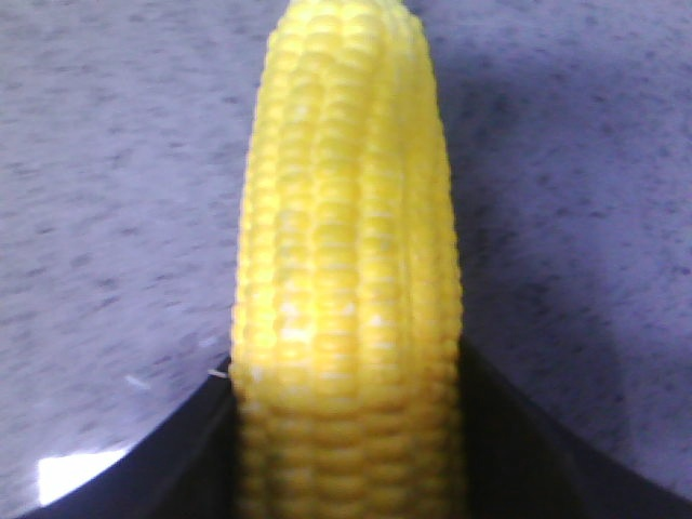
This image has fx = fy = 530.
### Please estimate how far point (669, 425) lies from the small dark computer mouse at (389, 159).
not found

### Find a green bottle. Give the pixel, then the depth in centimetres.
no green bottle visible

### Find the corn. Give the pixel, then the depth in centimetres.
(346, 271), 8.8 centimeters

